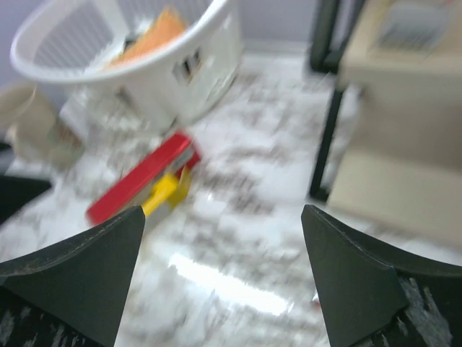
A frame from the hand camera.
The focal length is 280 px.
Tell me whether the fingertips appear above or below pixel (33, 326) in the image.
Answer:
Above
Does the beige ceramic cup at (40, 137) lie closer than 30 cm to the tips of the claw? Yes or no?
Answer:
No
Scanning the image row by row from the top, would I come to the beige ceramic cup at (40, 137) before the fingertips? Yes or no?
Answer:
Yes
